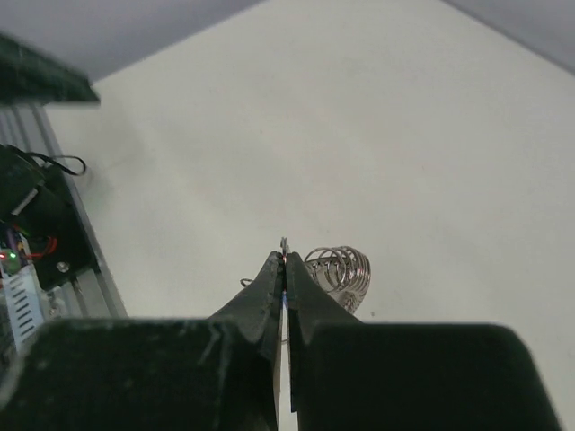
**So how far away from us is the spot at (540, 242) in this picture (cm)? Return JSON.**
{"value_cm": 40.0}

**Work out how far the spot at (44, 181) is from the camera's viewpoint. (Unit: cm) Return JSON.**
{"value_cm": 41.2}

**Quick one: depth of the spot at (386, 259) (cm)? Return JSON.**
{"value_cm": 40.9}

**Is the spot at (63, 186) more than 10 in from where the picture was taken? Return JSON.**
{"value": true}

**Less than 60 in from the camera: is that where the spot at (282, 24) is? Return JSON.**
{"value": true}

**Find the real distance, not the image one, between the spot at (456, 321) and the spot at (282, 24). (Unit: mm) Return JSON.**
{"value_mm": 578}

